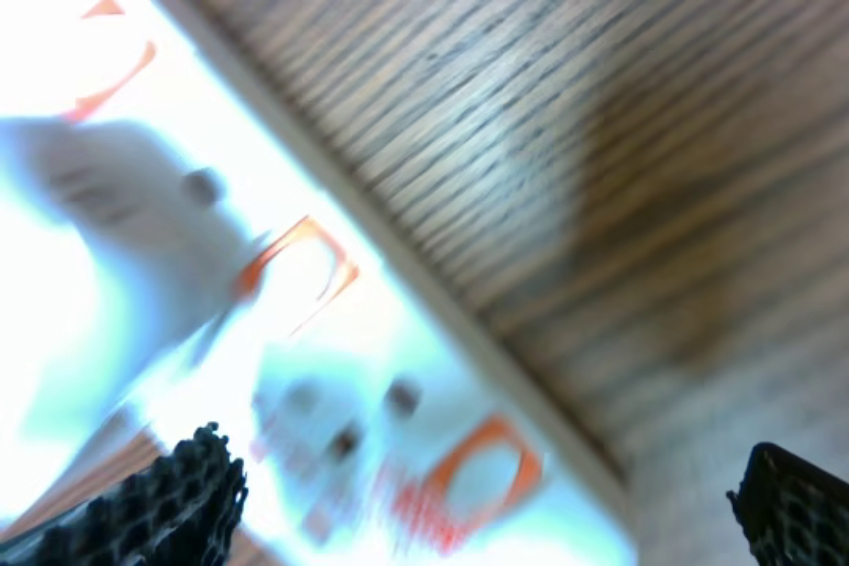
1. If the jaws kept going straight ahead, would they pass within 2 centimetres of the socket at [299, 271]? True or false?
False
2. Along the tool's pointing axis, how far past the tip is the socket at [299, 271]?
18 millimetres
